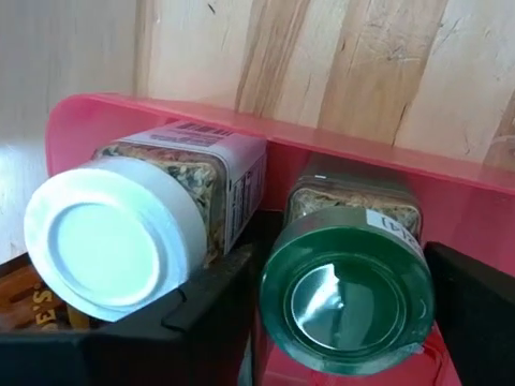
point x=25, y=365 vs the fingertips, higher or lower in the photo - Lower.
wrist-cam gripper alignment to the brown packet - 0.10 m to the left, then 0.01 m down.
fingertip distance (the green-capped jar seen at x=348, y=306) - 0.03 m.
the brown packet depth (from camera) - 0.10 m.
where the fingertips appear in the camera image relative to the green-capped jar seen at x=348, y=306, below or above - Above.
